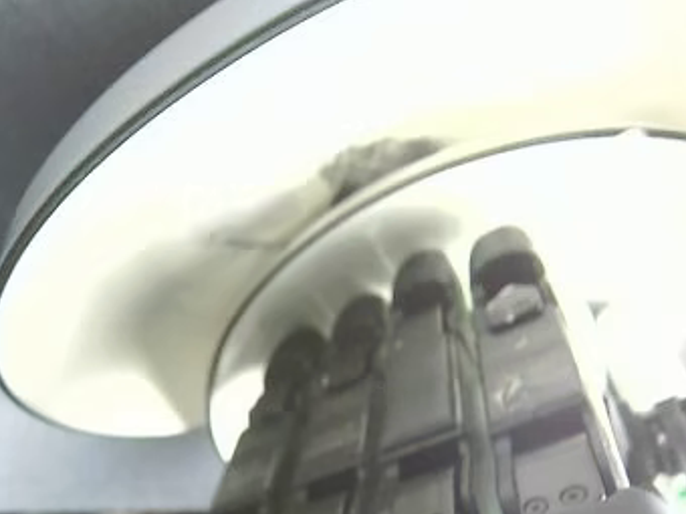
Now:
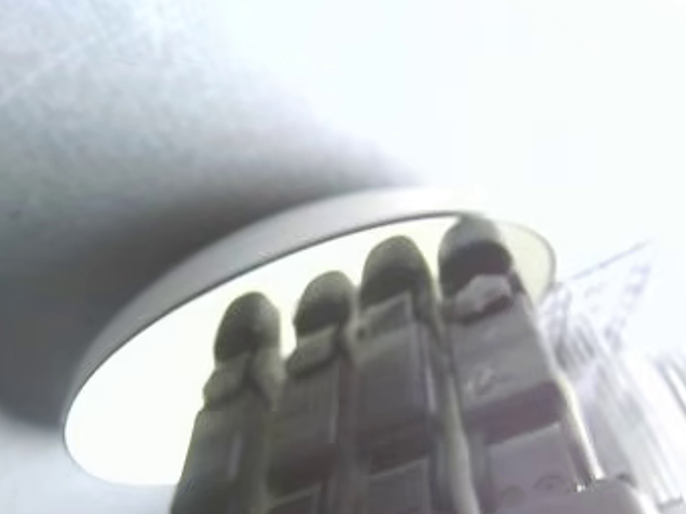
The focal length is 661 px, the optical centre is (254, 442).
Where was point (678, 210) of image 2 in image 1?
out of view
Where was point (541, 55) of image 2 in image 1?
out of view
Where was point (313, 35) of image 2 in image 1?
out of view
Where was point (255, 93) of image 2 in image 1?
out of view
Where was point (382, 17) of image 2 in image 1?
out of view
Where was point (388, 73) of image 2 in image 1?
out of view
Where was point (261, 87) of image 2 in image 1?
out of view
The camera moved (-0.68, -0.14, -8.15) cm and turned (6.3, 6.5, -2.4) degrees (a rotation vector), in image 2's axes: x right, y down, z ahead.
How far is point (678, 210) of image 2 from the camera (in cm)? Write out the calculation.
Match in image 1: out of view, so can't triangulate
Depth by eye ≈ 30.9 cm
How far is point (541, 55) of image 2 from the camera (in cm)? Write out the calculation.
Match in image 1: out of view, so can't triangulate
Depth by eye ≈ 19.0 cm
